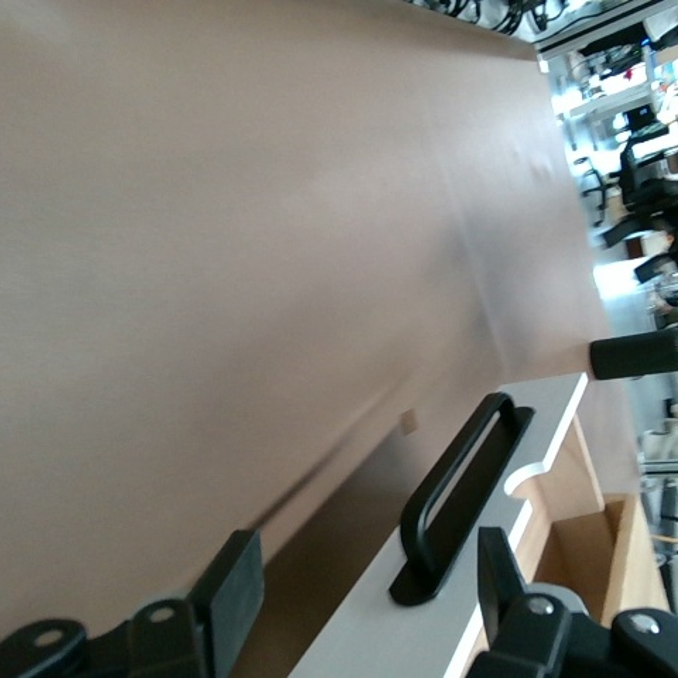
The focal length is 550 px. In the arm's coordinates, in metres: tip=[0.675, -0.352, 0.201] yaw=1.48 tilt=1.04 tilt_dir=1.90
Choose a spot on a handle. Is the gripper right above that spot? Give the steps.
Handle: pixel (458, 493)
Spot straight below the gripper: (39, 534)
Offset right in the picture ≈ 0.173 m
Offset up in the picture ≈ 0.018 m
Picture right, in the arm's axes = (cos(yaw), sin(yaw)) = (cos(1.48), sin(1.48)) = (0.091, 0.996)
Picture up, in the arm's axes = (-sin(yaw), cos(yaw)) = (-0.996, 0.091)
Move = offset right × picture right + offset up × picture up = 0.173 × (0.091, 0.996) + 0.018 × (-0.996, 0.091) = (-0.002, 0.174) m
Target = tip + move = (0.675, -0.352) + (-0.002, 0.174) = (0.673, -0.178) m
Distance to move = √((-0.002)² + 0.174²) = 0.174 m
Lined up (within 0.02 m)? 0.174 ≥ 0.02, so no
